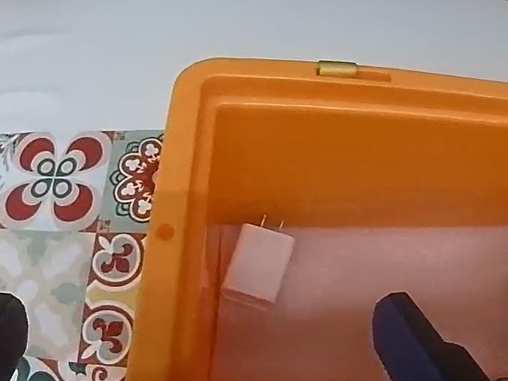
Prompt: Which vertical rule-of-thirds line is the worktop at (60, 58) nearer to: left or right?
Response: left

Prompt: A sideways reach starts at the worktop at (60, 58) and ends at the white plug adapter at (258, 263). Which image direction is that, left or right?
Response: right

Prompt: For a time-of-flight sensor at the lens, would the white plug adapter at (258, 263) or the worktop at (60, 58) return its echo later? Answer the worktop at (60, 58) or the white plug adapter at (258, 263).
Response: the worktop

Prompt: If you scatter-plot the objects' pixel coordinates on matplotlib's default y-up axes without inverting them, which of the worktop at (60, 58) or the white plug adapter at (258, 263) is plotted higher?
Response: the white plug adapter

Prompt: In a re-render with exponential distance fog, which would show stronger contrast, the white plug adapter at (258, 263) or the worktop at (60, 58)?
Response: the white plug adapter

